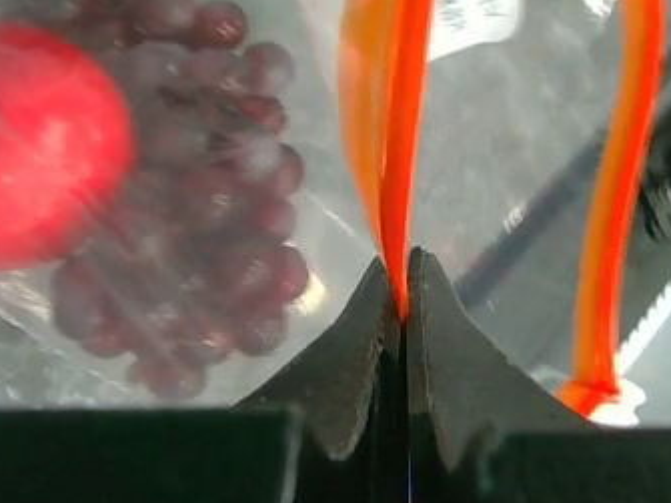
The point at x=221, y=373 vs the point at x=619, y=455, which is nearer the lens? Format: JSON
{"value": "point at x=619, y=455"}
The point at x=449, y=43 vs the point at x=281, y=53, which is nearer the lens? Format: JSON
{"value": "point at x=281, y=53"}
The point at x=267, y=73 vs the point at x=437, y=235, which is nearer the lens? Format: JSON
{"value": "point at x=267, y=73"}
